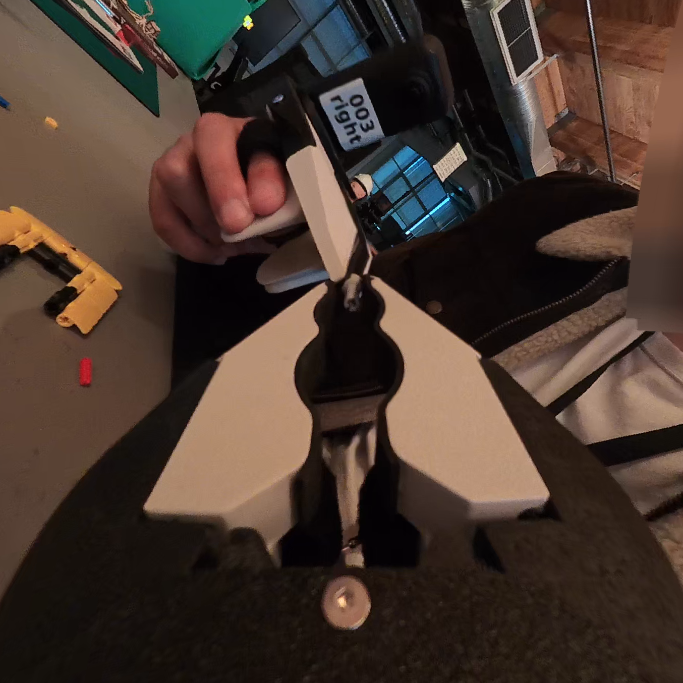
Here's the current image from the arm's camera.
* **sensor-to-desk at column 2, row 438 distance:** 15.9 centimetres
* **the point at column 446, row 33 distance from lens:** 415.0 centimetres
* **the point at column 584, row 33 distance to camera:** 332.8 centimetres
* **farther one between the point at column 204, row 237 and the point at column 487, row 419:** the point at column 204, row 237
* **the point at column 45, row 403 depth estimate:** 18.1 centimetres
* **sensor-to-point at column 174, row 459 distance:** 7.4 centimetres
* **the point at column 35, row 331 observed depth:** 19.9 centimetres
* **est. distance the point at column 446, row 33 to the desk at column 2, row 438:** 537.5 centimetres
